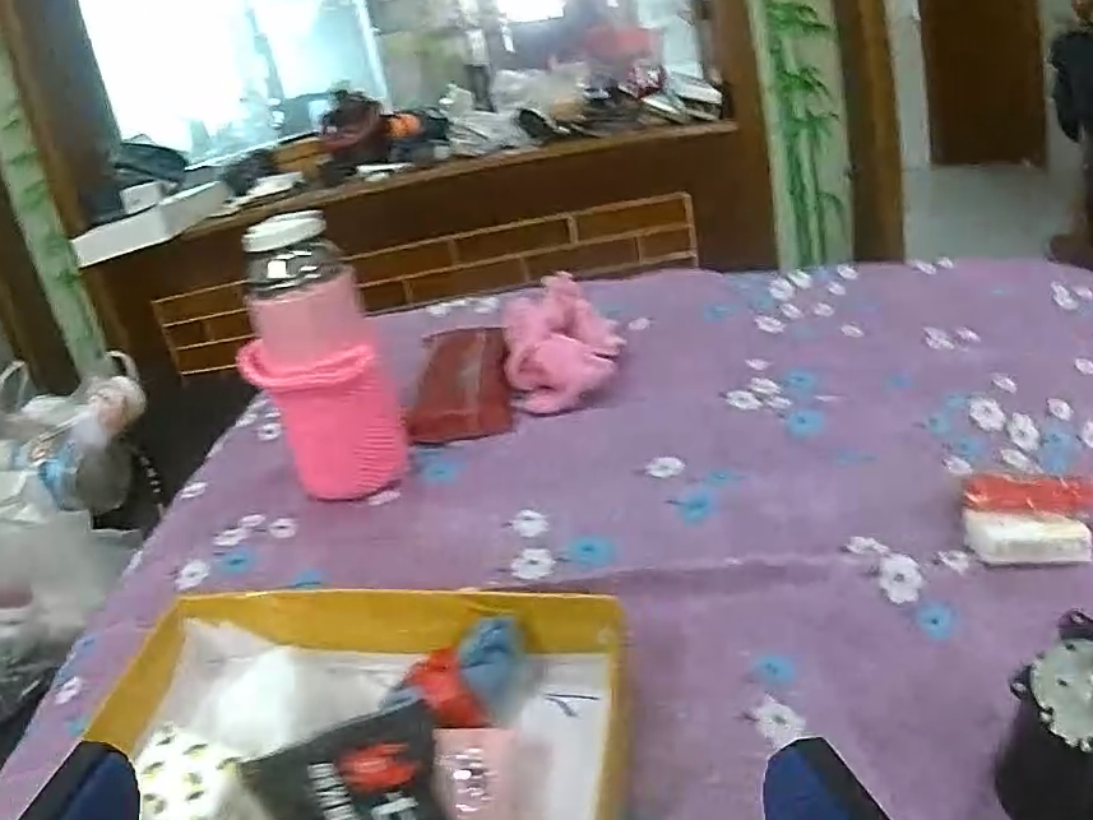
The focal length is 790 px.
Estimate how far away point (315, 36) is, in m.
1.215
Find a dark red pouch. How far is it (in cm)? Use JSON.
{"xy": [463, 390], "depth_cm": 56.3}
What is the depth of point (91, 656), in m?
0.415
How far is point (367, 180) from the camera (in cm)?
115.4
